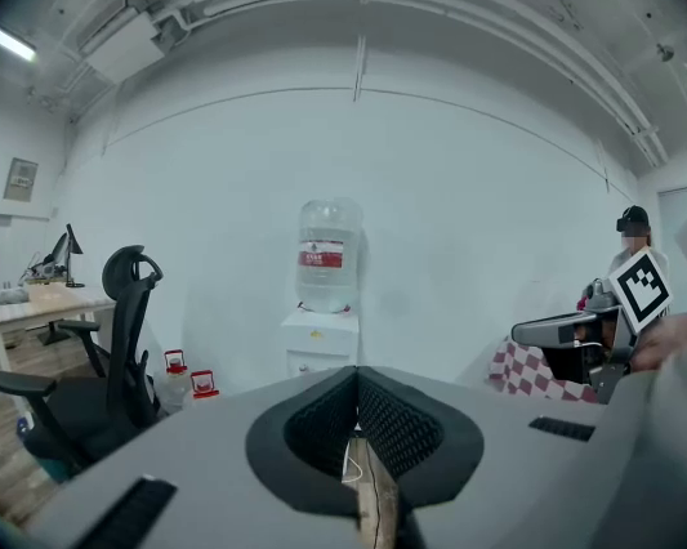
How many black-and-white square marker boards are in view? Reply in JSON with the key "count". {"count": 1}
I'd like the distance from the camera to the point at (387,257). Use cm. It's 88.1cm away.
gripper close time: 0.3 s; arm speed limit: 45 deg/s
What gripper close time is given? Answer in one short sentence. The gripper close time is 0.3 s.
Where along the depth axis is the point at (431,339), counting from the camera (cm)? Approximately 90.7cm.
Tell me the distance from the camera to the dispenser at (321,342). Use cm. Roughly 63.6cm from the viewpoint.
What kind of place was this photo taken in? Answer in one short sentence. It was taken indoors, in a white-walled room like an office or workspace.
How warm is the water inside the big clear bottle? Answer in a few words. Can't tell from the photo.
